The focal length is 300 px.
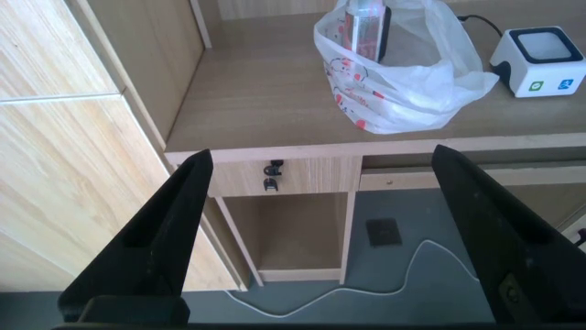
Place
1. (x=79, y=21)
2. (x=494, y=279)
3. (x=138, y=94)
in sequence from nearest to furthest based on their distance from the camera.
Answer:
(x=494, y=279) → (x=79, y=21) → (x=138, y=94)

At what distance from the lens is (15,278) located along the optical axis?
81.7cm

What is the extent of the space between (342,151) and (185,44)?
35.1 cm

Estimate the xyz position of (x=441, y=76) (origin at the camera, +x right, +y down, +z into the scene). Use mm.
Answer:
(173, -115, 355)

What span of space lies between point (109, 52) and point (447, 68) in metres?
0.399

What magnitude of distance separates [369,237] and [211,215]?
618mm

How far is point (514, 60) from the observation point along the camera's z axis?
475 millimetres

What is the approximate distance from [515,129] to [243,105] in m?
0.423

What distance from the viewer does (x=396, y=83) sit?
38.4cm

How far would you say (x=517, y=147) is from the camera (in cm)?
44.7

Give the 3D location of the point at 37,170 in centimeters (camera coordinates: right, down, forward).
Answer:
(-41.8, -0.7, 47.9)

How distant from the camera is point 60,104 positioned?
38.3cm

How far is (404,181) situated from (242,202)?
37.8 centimetres

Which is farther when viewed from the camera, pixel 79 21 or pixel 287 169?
pixel 287 169

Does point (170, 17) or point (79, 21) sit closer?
point (79, 21)

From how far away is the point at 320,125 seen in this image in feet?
1.547

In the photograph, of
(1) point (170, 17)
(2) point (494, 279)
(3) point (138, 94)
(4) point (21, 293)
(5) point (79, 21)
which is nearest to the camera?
(2) point (494, 279)

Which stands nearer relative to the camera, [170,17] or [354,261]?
[170,17]

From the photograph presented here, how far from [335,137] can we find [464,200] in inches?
13.85

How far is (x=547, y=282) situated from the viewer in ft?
0.231

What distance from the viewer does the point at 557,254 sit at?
7.6 centimetres

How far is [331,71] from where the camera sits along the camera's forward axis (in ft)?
1.581

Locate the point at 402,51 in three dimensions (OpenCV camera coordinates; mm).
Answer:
(194, -222, 544)
